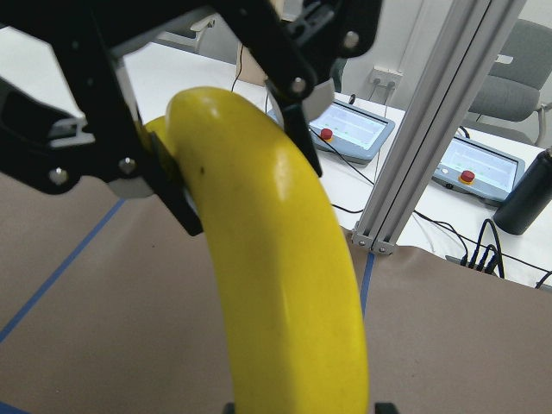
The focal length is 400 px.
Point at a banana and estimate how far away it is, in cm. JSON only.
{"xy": [288, 291], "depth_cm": 11.0}
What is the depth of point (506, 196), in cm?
92.0
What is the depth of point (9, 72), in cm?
105.3
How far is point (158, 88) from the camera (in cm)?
110.6
